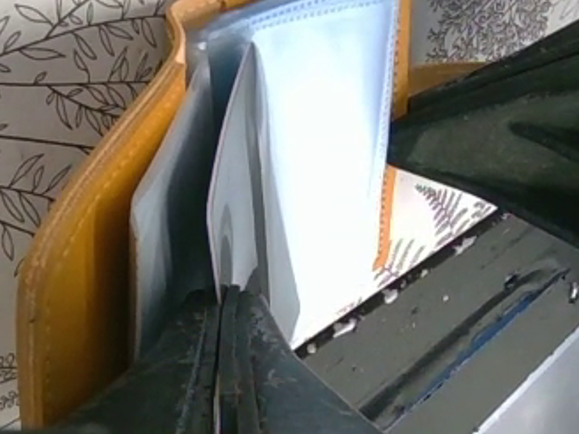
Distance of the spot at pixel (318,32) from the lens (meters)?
0.172 meters

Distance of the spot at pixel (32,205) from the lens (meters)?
0.142 meters

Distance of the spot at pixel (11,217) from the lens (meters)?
0.139 meters

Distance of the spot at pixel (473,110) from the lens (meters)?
0.199 meters

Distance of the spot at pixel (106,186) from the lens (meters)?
0.121 meters

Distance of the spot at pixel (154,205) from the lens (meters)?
0.129 meters

